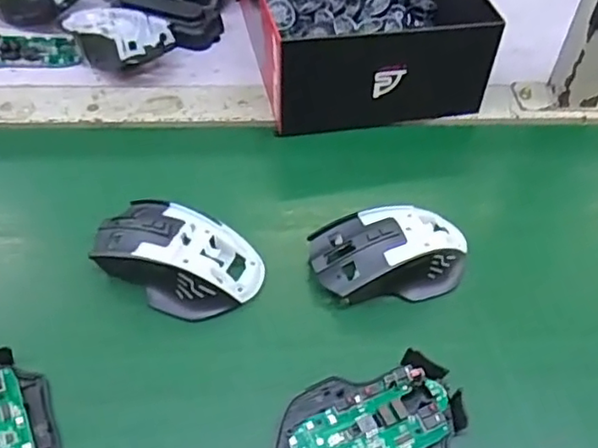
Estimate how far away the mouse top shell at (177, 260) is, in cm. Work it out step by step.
Opposite edges: (100, 224), (255, 297)
Real size ≈ 11.6 cm
Size in pixels = √((255 − 100)² + (297 − 224)²) = 171 px
Focal length ≈ 610 px
Depth = focal length × real size ÷ size in pixels = 610 × 11.6 ÷ 171 = 41.4 cm
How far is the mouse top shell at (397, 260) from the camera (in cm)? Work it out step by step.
Opposite edges: (308, 256), (467, 252)
Real size ≈ 11.1 cm
Size in pixels = √((467 − 308)² + (256 − 252)²) = 159 px
Depth = focal length × real size ÷ size in pixels = 610 × 11.1 ÷ 159 = 42.6 cm
